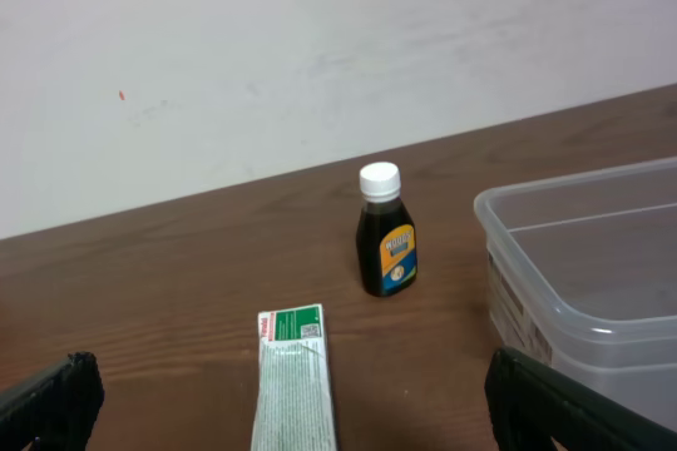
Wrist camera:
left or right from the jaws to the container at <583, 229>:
right
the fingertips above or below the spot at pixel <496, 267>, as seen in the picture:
below
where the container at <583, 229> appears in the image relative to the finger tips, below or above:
above
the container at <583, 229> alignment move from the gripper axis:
20.8 cm to the right, 5.3 cm down
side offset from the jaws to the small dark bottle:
7.9 cm to the right
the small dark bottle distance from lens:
31.8 cm
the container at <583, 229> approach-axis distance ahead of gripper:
18.0 cm
